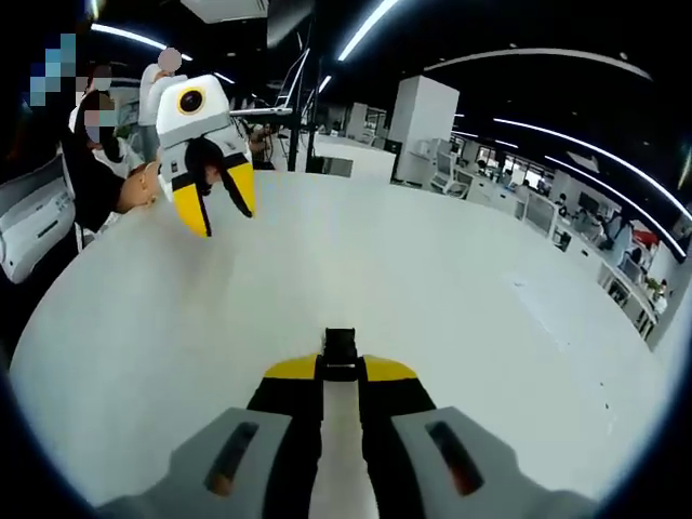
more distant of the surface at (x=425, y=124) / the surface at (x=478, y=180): surface at (x=425, y=124)
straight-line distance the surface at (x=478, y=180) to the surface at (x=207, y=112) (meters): 2.82
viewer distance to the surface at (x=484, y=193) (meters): 2.16
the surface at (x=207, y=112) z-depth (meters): 0.14
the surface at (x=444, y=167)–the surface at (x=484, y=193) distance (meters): 0.74
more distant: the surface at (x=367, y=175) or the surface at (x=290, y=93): surface at (x=367, y=175)
